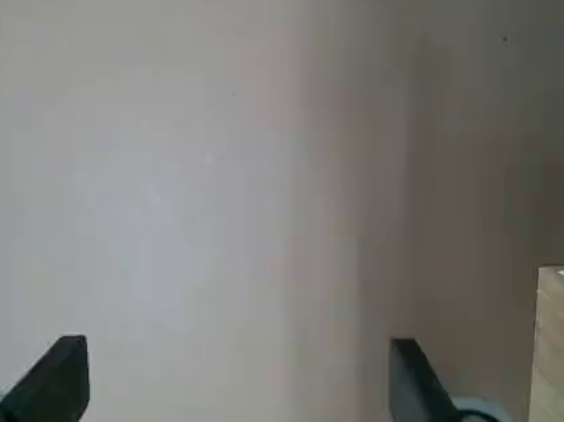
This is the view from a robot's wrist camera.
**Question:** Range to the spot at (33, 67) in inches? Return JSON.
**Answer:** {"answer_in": 20.9}

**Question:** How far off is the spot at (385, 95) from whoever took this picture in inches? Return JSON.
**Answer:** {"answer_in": 21.8}

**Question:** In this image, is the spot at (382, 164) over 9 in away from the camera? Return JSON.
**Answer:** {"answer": true}

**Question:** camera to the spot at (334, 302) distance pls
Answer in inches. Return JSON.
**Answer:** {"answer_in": 24.0}

